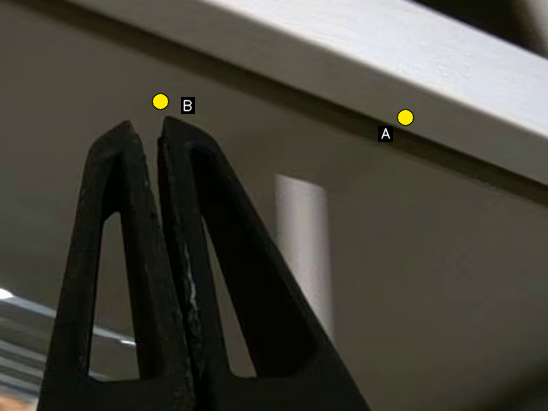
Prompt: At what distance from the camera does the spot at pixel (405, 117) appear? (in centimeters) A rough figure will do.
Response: approximately 56 centimeters

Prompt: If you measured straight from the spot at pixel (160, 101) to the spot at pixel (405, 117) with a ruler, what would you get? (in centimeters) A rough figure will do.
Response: approximately 17 centimeters

